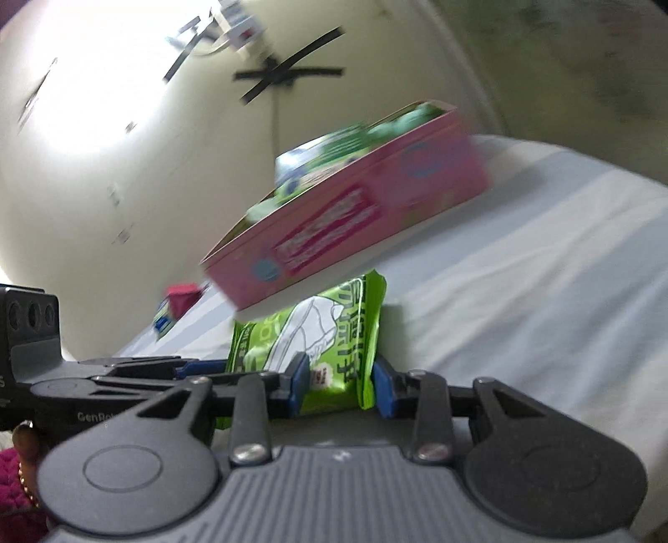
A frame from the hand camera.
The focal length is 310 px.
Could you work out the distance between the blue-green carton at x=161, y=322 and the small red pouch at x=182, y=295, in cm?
approx. 6.7 cm
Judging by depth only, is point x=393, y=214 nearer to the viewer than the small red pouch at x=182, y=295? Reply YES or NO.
YES
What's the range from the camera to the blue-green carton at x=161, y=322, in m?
approx. 0.513 m
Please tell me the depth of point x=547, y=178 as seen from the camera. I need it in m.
approx. 0.186 m
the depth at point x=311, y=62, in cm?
approx. 47.5 cm
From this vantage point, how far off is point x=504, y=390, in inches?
approx. 3.1 in
